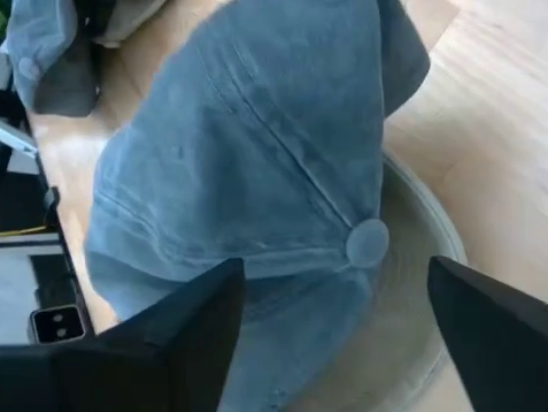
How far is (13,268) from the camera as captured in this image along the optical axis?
2.266m

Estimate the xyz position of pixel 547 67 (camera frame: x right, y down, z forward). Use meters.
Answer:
(0.109, -0.055, 0.140)

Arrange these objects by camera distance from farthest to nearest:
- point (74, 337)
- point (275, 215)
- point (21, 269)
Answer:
point (21, 269) > point (74, 337) > point (275, 215)

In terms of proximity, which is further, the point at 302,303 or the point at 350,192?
the point at 302,303

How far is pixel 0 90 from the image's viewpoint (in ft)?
2.065

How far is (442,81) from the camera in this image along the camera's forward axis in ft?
0.553

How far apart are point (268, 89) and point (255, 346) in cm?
8.8

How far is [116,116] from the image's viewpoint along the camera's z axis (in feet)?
1.340

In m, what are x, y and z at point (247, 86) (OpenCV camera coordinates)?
(-0.006, -0.030, 0.093)

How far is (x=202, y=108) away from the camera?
9.8 centimetres

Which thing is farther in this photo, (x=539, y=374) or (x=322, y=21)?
(x=322, y=21)

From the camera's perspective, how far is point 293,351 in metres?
0.134

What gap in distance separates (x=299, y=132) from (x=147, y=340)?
0.060 meters

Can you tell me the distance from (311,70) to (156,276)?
83 mm

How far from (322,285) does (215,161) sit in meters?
0.054

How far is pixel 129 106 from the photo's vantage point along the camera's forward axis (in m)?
0.391

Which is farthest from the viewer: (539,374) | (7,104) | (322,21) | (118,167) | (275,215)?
(7,104)

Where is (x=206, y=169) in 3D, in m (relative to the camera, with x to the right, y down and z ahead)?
(-0.018, -0.010, 0.103)

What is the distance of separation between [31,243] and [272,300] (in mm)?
2815

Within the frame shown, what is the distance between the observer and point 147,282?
0.132 metres

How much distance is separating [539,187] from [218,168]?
0.126 m

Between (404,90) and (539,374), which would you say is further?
(404,90)

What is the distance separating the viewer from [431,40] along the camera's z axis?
17.4cm
